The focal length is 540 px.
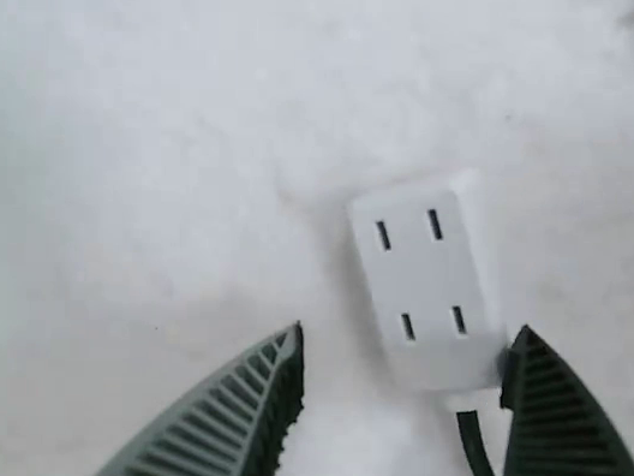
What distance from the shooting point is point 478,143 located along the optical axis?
0.134 metres

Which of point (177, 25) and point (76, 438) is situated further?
point (76, 438)

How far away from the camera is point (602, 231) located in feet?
0.435

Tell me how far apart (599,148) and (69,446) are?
168 millimetres

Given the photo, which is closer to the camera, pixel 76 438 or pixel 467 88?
pixel 467 88

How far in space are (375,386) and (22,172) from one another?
11.4 cm

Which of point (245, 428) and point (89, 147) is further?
point (89, 147)

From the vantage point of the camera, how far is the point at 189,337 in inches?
6.01

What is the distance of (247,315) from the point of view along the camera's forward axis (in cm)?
14.9

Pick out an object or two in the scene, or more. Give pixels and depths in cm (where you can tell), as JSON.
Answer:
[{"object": "black cord", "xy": [474, 446]}, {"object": "white socket block", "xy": [424, 285], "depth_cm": 12.3}]

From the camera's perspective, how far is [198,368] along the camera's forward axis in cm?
15.4

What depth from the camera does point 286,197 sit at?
0.143 m

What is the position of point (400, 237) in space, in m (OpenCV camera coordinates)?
(0.019, 0.000, 0.123)

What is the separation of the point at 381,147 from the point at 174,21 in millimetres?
62

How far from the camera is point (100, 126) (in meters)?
0.148

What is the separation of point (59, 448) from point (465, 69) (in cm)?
15.6

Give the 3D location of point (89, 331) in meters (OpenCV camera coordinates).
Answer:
(-0.065, 0.027, 0.157)

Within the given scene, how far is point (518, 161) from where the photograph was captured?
0.437 ft
